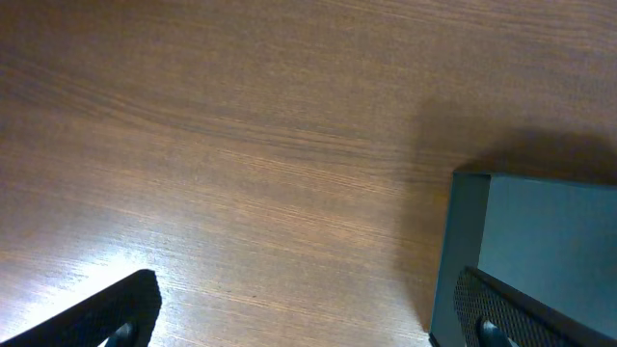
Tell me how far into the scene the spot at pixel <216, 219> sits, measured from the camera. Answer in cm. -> 36 centimeters.
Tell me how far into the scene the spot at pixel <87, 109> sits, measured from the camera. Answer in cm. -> 36 centimeters.
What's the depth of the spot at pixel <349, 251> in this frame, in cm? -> 35 centimeters.
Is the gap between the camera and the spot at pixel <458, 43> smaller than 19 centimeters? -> No.
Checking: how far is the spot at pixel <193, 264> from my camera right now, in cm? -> 36 centimeters.
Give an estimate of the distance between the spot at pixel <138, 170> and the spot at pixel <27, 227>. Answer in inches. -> 6 inches.
